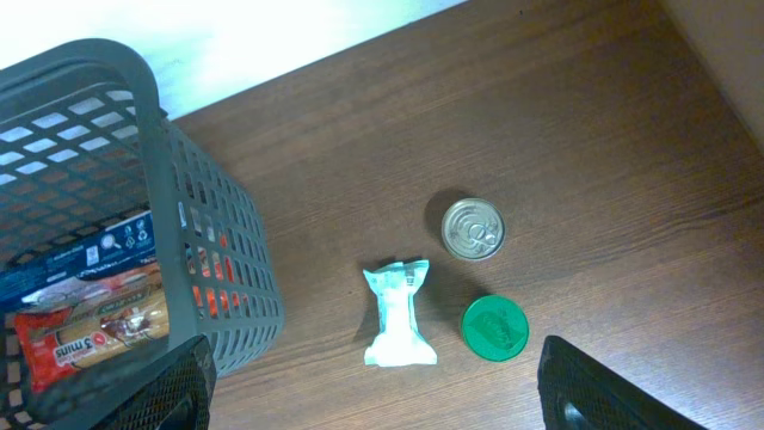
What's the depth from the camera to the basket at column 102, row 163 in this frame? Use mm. Its depth is about 415 mm.
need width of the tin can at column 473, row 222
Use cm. About 7.3 cm, judging by the image.
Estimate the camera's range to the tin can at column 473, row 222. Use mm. It's about 467 mm away.
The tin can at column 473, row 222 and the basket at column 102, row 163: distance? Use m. Roughly 0.422 m in a straight line.
